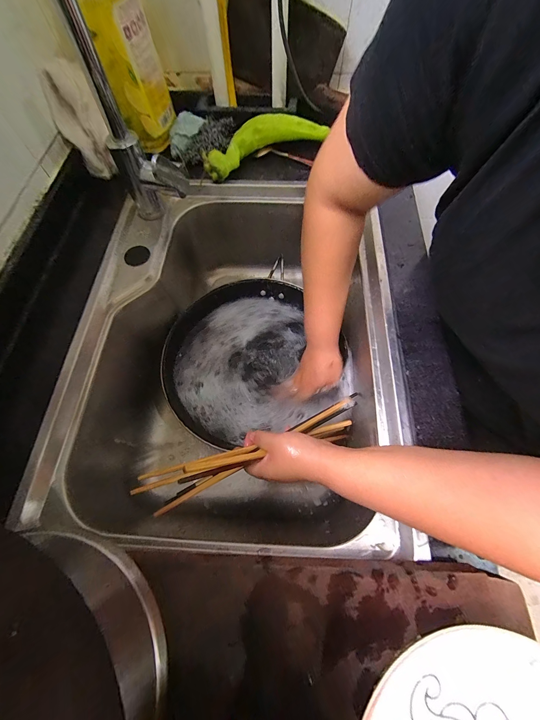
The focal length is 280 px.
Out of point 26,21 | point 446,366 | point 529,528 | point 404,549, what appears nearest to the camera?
point 529,528

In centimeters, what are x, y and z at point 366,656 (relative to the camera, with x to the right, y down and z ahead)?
(7.8, 24.0, 22.4)

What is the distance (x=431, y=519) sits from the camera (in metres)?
0.227

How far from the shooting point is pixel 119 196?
0.532 meters

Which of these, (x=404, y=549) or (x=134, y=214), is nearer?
(x=404, y=549)

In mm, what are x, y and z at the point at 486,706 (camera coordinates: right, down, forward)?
(161, 257, 206)

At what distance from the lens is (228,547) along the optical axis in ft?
0.948

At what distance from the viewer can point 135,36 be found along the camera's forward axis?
405 mm

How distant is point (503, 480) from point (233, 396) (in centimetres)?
36.1

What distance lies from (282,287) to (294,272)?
10.2 cm

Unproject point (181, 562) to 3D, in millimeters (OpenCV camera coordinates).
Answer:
(-82, 188, 257)

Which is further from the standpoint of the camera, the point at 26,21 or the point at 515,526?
the point at 26,21

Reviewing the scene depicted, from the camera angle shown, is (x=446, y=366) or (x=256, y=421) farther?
(x=256, y=421)

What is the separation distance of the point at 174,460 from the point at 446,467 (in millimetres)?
416

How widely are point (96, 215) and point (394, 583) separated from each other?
665 mm

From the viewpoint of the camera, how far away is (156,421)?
1.642 ft

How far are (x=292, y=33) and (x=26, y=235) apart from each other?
0.520 meters

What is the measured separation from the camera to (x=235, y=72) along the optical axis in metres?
0.508

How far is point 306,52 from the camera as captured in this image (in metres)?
0.468

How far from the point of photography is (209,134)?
49.9 centimetres

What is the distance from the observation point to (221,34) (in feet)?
1.505

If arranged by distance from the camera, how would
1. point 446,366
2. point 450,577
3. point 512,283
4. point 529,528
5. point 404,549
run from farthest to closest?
1. point 446,366
2. point 404,549
3. point 450,577
4. point 512,283
5. point 529,528

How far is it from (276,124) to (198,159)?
0.155 metres
